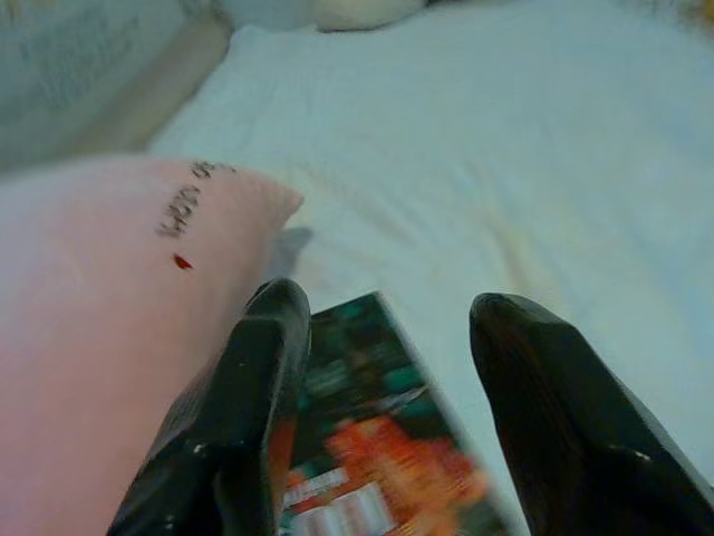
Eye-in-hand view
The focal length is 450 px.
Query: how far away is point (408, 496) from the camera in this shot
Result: It's roughly 9.4 in from the lens.
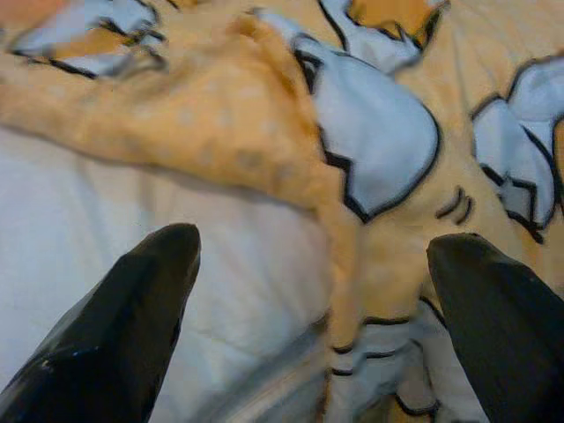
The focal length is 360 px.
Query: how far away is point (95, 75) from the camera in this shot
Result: It's roughly 9.5 in from the lens.
